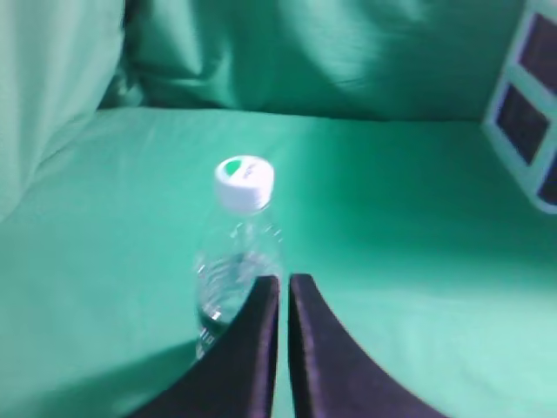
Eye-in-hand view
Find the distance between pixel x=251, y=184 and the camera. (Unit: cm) Approximately 21.2 centimeters
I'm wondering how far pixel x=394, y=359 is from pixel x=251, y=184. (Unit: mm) Approximately 219 millimeters
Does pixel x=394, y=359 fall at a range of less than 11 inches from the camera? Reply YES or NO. NO
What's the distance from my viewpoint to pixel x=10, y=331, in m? Approximately 0.358 meters
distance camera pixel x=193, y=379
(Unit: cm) Approximately 6.9 centimeters
